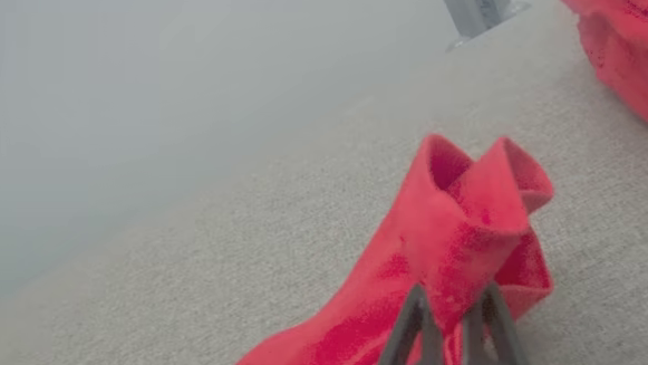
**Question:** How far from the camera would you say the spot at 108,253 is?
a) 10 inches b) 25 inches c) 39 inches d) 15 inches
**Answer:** d)

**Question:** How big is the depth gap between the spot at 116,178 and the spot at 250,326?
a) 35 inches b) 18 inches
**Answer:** b)

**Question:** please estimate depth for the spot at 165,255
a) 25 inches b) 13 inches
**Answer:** b)

